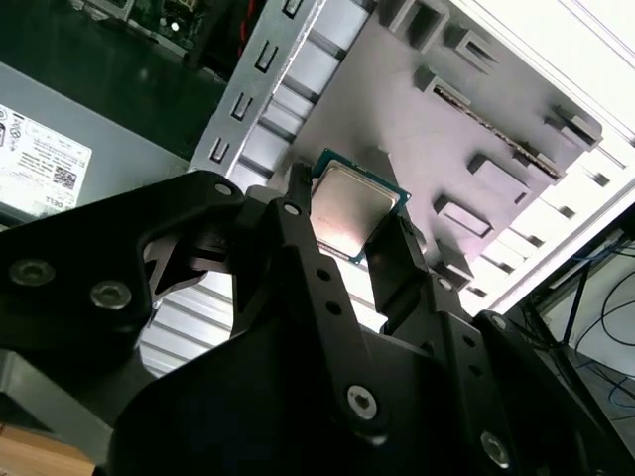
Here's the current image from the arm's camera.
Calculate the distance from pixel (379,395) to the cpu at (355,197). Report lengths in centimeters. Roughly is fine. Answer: 9 cm
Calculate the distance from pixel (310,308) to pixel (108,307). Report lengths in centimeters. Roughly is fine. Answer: 4 cm
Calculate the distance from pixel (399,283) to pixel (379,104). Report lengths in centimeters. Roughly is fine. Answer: 23 cm
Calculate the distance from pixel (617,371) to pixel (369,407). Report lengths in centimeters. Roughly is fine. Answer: 200 cm
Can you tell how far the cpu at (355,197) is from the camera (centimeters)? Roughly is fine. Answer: 15 cm
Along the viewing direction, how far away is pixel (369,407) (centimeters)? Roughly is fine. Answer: 6 cm
